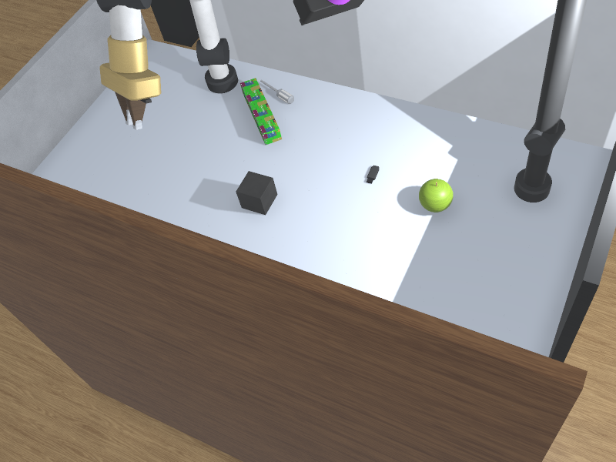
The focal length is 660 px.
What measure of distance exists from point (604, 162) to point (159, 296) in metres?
0.95

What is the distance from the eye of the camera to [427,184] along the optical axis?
52.12 inches

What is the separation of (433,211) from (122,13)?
2.291ft

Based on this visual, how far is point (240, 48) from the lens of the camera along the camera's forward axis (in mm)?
2096

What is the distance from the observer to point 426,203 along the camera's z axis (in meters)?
1.32

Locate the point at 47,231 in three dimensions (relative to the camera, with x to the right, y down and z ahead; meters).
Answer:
(-0.392, 0.001, 0.989)

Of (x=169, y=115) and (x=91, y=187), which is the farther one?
(x=169, y=115)

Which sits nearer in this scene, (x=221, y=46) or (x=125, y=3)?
(x=125, y=3)

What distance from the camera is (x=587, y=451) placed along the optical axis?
5.889ft

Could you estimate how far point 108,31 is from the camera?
166.2 cm

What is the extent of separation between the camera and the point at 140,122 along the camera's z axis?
1068 millimetres

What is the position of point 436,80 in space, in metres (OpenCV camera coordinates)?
(0.357, -0.419, 1.828)

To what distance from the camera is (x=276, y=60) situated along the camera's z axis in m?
2.06

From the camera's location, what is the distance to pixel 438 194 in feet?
4.29

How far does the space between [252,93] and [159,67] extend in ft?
1.06

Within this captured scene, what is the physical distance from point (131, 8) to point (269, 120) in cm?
57.5

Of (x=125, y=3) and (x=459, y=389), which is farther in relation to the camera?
(x=125, y=3)
